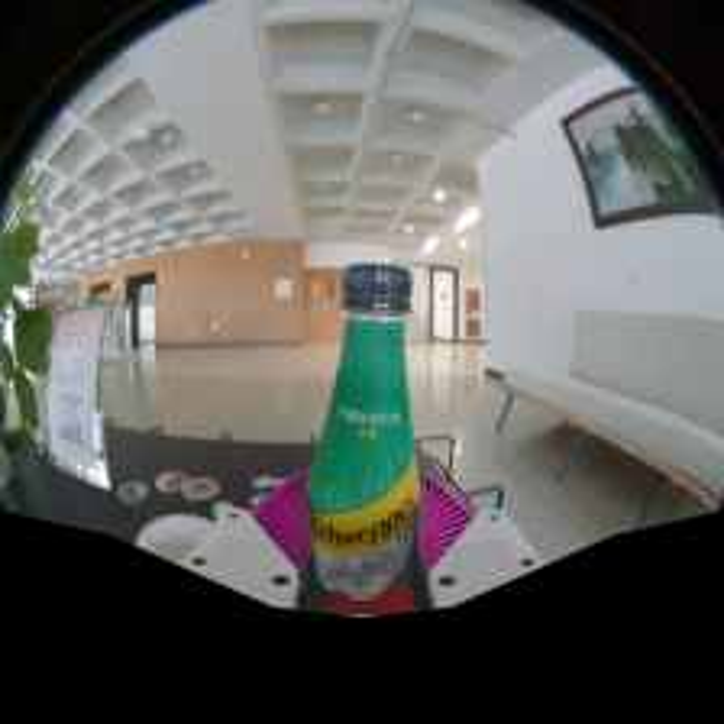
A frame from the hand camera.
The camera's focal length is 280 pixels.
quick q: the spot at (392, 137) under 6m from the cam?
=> Yes
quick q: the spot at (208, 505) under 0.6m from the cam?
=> Yes
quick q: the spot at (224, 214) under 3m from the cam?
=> No
